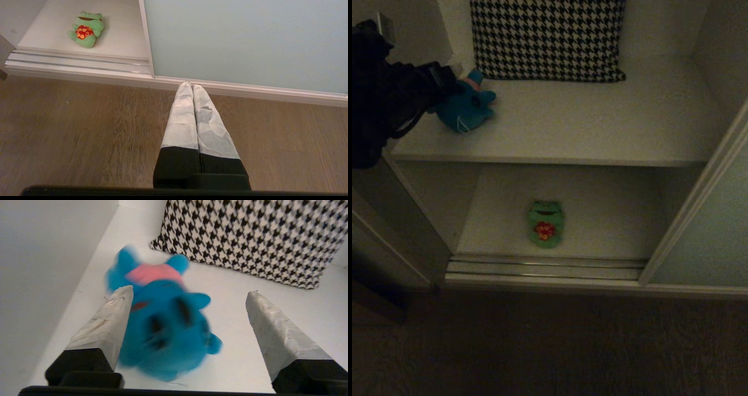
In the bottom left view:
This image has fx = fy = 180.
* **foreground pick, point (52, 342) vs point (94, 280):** point (52, 342)
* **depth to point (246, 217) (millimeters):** 373
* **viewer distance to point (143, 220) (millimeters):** 495
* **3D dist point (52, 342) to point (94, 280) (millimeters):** 128
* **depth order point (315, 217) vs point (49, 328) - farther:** point (315, 217)
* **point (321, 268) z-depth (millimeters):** 437
